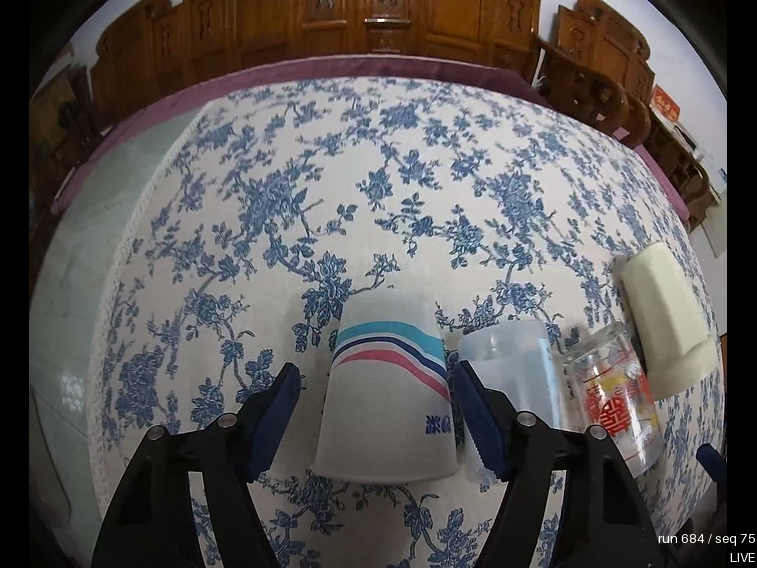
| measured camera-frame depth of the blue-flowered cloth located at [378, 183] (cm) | 22 |
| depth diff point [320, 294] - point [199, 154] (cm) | -6 |
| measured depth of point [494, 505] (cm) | 13 |
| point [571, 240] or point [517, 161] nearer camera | point [571, 240] |
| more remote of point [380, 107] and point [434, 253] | point [380, 107] |
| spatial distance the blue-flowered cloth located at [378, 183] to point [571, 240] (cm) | 20 |
